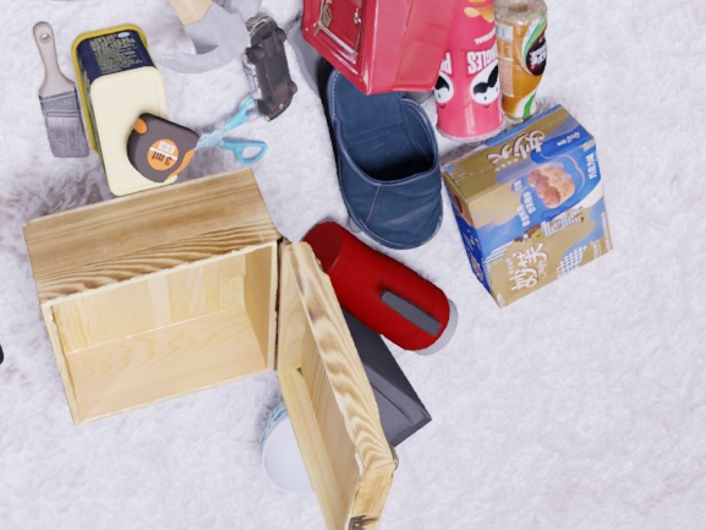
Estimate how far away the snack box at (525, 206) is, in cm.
127.1
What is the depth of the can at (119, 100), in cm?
108.5
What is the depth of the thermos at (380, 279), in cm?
127.1
